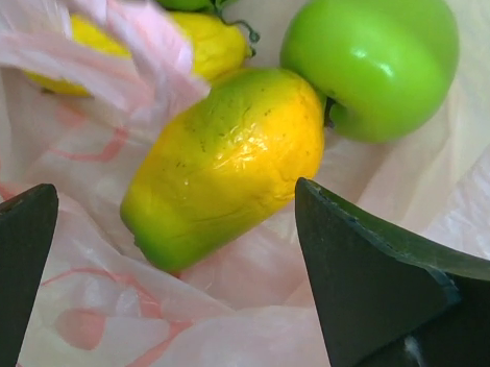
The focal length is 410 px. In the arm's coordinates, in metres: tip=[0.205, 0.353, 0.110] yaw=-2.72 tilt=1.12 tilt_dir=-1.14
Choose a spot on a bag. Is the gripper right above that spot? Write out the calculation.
Bag: at (108, 299)
Going straight down, the gripper lands at: (178, 199)
Error right in the image ≈ -0.041 m
Error up in the image ≈ -0.048 m
Image right, in the arm's axes = (cos(yaw), sin(yaw)) = (cos(-2.72), sin(-2.72)) = (-0.912, -0.409)
Image up, in the arm's axes = (-sin(yaw), cos(yaw)) = (0.409, -0.912)
Move = error right × image right + error up × image up = -0.041 × (-0.912, -0.409) + (-0.048) × (0.409, -0.912) = (0.018, 0.061) m
Target = tip + move = (0.205, 0.353) + (0.018, 0.061) = (0.223, 0.414) m
Length of the move = √(0.018² + 0.061²) = 0.064 m
Lined up (within 0.02 m)? 0.064 ≥ 0.02, so no
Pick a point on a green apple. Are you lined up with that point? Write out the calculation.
Green apple: at (375, 42)
Going straight down, the gripper lands at: (178, 199)
Error right in the image ≈ 0.085 m
Error up in the image ≈ 0.064 m
Image right, in the arm's axes = (cos(yaw), sin(yaw)) = (cos(-2.72), sin(-2.72)) = (-0.912, -0.409)
Image up, in the arm's axes = (-sin(yaw), cos(yaw)) = (0.409, -0.912)
Move = error right × image right + error up × image up = 0.085 × (-0.912, -0.409) + 0.064 × (0.409, -0.912) = (-0.051, -0.093) m
Target = tip + move = (0.205, 0.353) + (-0.051, -0.093) = (0.154, 0.260) m
Length of the move = √((-0.051)² + (-0.093)²) = 0.106 m
Lined up (within 0.02 m)? 0.106 ≥ 0.02, so no
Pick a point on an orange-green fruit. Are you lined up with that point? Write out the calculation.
Orange-green fruit: at (222, 167)
Going straight down, the gripper lands at: (178, 199)
Error right in the image ≈ 0.019 m
Error up in the image ≈ 0.012 m
Image right, in the arm's axes = (cos(yaw), sin(yaw)) = (cos(-2.72), sin(-2.72)) = (-0.912, -0.409)
Image up, in the arm's axes = (-sin(yaw), cos(yaw)) = (0.409, -0.912)
Move = error right × image right + error up × image up = 0.019 × (-0.912, -0.409) + 0.012 × (0.409, -0.912) = (-0.012, -0.019) m
Target = tip + move = (0.205, 0.353) + (-0.012, -0.019) = (0.193, 0.334) m
Length of the move = √((-0.012)² + (-0.019)²) = 0.022 m
Lined up (within 0.02 m)? 0.022 ≥ 0.02, so no
